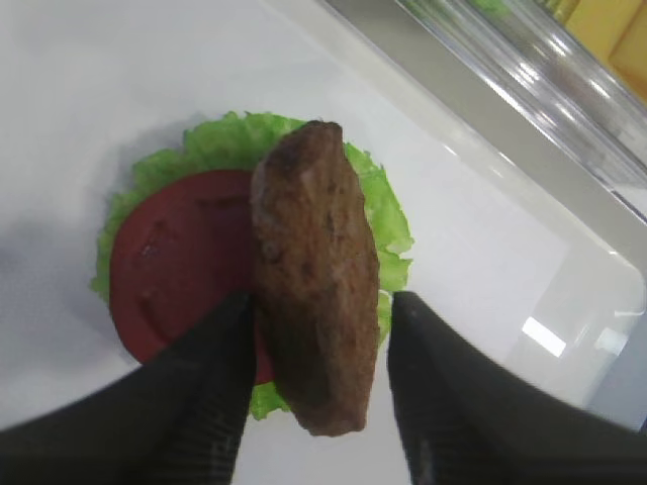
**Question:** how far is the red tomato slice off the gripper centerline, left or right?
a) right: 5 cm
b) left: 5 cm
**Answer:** b

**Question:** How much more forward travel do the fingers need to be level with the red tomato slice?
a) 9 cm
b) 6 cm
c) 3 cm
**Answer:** b

